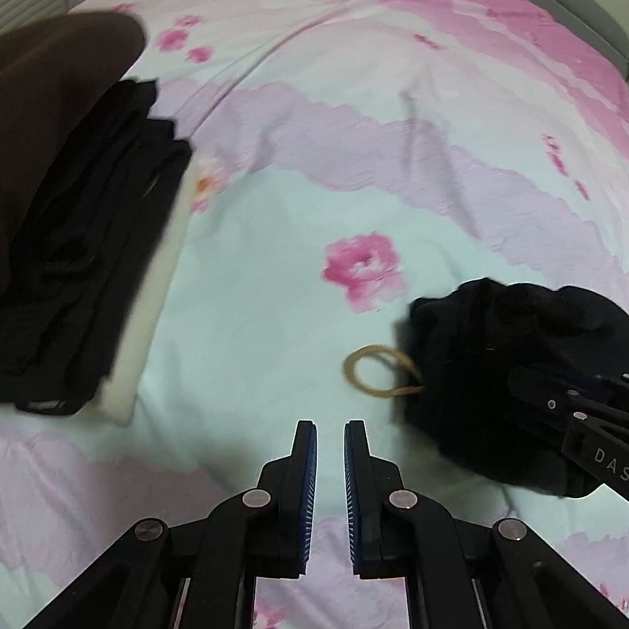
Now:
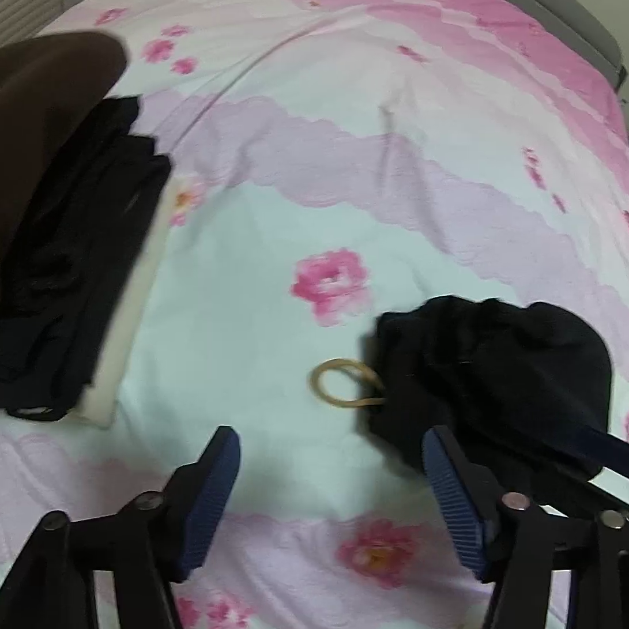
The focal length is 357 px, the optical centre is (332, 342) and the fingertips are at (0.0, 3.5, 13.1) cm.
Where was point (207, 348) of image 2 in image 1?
[234, 337]
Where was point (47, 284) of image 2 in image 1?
[60, 268]
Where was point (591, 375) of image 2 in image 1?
[622, 361]
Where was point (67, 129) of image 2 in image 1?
[83, 108]
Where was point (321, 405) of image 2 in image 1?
[356, 394]
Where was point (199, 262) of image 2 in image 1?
[224, 247]
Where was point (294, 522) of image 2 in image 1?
[328, 520]
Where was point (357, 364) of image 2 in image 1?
[392, 350]
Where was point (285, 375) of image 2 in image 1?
[318, 363]
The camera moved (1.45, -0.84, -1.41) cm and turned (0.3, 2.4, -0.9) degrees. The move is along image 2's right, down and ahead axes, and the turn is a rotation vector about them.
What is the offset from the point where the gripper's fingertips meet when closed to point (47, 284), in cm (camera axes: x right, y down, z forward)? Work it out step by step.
Same point in image 1: (60, 268)
Lens distortion: too large to triangulate
Depth by eye ≈ 15.4 cm
Right of the camera ≈ -16.3 cm
Down from the camera ≈ -3.3 cm
Offset = (right, down, depth) - fingertips = (-16.3, -3.3, 15.4) - (0.0, 3.5, 13.1) = (-16.3, -6.8, 2.3) cm
Between the fingers? no
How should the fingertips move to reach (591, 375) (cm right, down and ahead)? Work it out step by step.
Same point in image 1: (622, 361)
Lens distortion: too large to triangulate
Depth by eye ≈ 24.4 cm
Right of the camera ≈ 22.1 cm
Down from the camera ≈ 2.8 cm
Offset = (right, down, depth) - fingertips = (22.1, 2.8, 24.4) - (0.0, 3.5, 13.1) = (22.1, -0.7, 11.3) cm
Between the fingers? no
